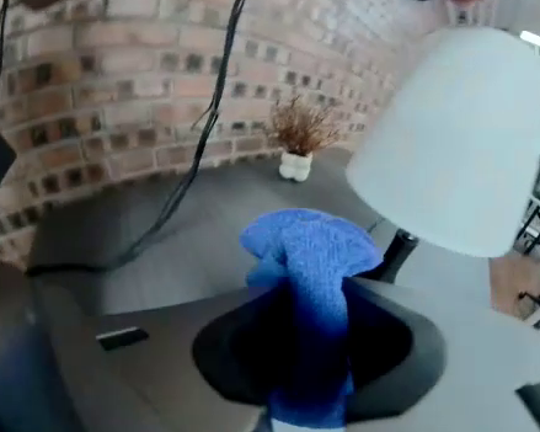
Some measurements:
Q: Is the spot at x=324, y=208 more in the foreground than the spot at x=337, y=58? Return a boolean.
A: true
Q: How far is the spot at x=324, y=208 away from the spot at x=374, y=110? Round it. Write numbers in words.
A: ninety-seven centimetres
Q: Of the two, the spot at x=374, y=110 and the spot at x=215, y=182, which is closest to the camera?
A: the spot at x=215, y=182
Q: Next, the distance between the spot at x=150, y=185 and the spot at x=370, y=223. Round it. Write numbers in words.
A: sixty centimetres
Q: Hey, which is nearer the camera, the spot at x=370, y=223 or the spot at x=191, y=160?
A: the spot at x=370, y=223
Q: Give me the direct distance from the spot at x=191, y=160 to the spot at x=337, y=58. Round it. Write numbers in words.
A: seventy centimetres
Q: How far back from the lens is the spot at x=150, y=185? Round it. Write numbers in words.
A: forty-nine centimetres
